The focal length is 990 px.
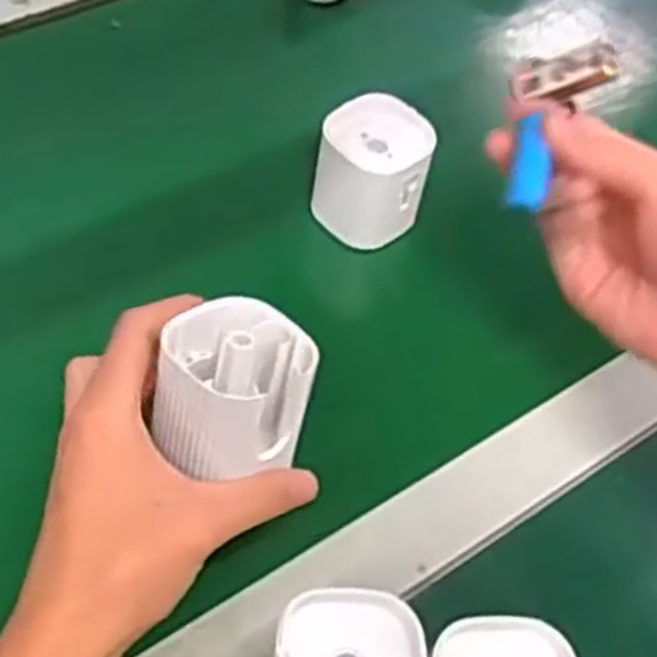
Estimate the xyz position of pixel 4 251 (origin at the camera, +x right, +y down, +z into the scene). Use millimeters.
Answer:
(-218, -52, 658)

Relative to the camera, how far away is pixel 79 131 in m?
0.677

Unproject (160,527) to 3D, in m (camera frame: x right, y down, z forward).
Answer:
(-0.062, 0.073, 0.363)

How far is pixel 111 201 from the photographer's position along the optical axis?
0.686m

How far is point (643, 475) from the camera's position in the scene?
50.3 centimetres

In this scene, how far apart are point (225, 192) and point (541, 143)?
1.136ft

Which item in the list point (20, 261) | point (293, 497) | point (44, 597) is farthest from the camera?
point (20, 261)

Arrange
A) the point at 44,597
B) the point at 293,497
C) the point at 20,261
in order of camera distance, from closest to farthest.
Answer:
the point at 44,597
the point at 293,497
the point at 20,261

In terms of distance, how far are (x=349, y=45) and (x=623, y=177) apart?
1.259 ft

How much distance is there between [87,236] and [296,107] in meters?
0.178

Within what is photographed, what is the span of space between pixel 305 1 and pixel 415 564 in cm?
43.0

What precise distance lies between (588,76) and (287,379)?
0.614 ft

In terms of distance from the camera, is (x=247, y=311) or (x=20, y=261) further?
(x=20, y=261)

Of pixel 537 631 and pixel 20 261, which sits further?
pixel 20 261

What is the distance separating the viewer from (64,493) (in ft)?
1.194

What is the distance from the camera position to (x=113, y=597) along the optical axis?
0.349 m

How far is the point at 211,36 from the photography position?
0.696m

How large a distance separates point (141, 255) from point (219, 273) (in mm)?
56

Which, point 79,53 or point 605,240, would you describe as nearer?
point 605,240

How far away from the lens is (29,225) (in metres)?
0.667

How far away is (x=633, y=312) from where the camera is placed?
15.83 inches

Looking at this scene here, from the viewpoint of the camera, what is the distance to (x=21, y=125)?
2.175ft

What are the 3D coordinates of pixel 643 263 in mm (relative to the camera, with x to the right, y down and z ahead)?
(123, -26, 393)
